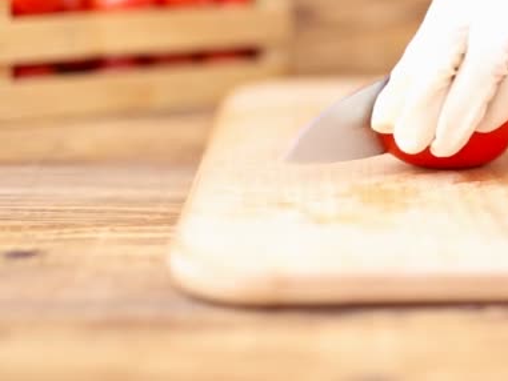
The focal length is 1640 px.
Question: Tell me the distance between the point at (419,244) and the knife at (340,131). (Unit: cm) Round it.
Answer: 12 centimetres

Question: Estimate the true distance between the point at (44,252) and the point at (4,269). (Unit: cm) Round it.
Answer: 2 centimetres

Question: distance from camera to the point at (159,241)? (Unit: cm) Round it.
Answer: 67 centimetres

